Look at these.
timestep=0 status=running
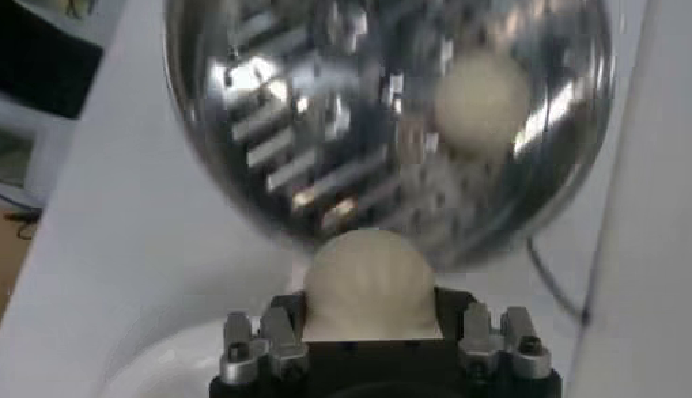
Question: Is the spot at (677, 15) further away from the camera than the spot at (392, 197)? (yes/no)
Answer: Yes

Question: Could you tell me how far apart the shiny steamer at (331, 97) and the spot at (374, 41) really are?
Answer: 0.058 meters

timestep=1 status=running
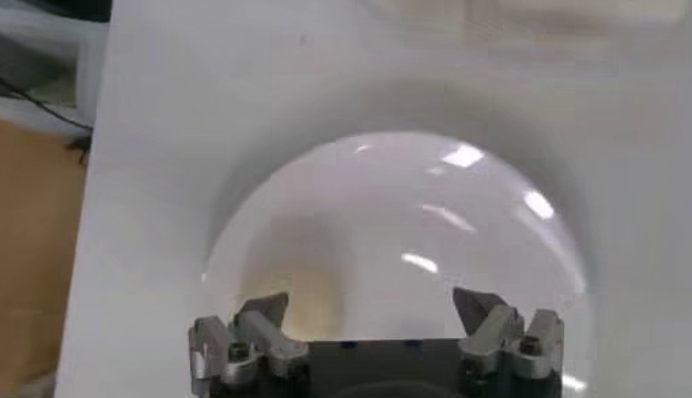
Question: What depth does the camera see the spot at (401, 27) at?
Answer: 0.373 meters

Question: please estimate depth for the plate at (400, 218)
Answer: 0.366 meters

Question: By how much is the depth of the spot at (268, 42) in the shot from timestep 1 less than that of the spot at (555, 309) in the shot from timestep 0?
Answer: 0.133 meters

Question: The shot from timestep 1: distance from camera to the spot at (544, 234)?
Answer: 0.355 meters

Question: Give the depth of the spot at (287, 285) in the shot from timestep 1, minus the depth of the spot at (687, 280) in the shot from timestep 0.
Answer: -0.151 meters

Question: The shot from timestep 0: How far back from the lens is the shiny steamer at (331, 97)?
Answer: 0.354 meters

